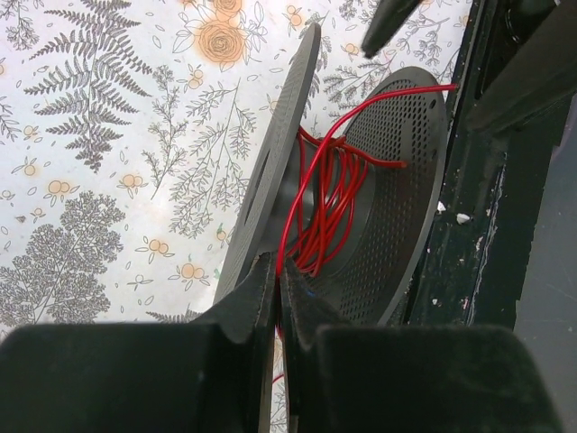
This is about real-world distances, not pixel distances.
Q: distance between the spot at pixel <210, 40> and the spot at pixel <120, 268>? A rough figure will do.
Around 223 millimeters.
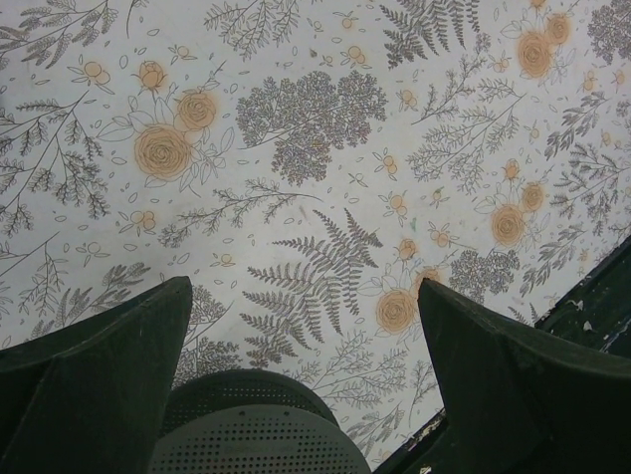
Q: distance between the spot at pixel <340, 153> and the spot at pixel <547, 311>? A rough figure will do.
Around 284 millimeters.
